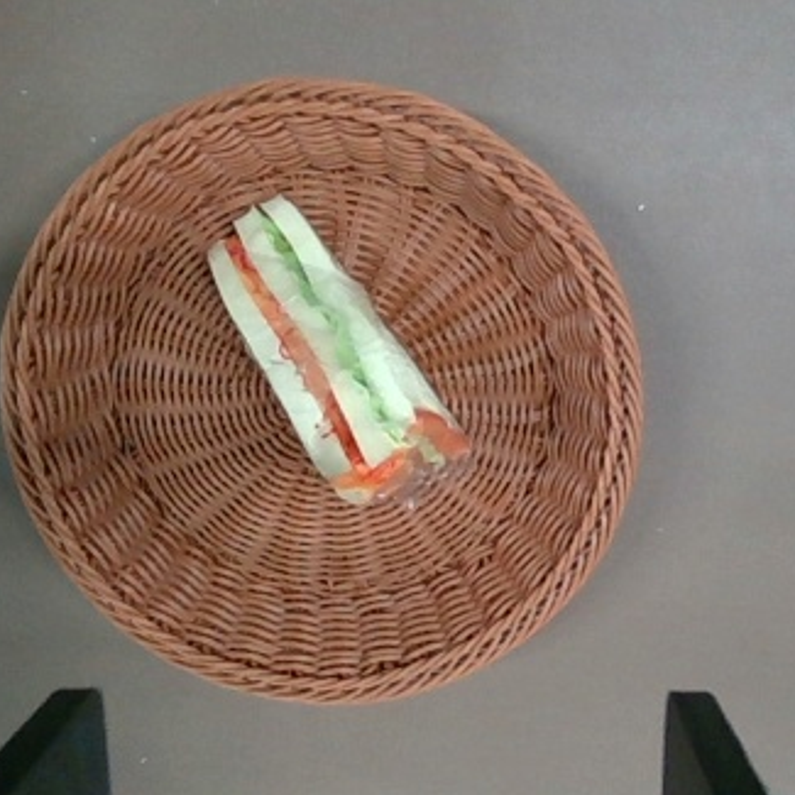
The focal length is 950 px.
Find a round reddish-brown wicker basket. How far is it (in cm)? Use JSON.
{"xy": [143, 536], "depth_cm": 47.7}
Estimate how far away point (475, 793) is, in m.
0.55
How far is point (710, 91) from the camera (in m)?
0.45
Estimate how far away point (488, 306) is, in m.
0.46
